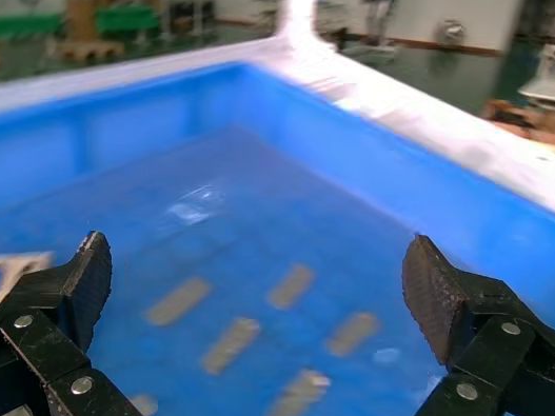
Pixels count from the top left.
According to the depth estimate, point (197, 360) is 27cm from the camera.
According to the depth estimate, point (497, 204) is 36cm from the camera.
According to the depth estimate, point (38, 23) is 410cm from the camera.
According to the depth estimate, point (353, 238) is 40cm from the camera.
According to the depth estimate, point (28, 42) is 433cm from the camera.
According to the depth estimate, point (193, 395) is 25cm from the camera.
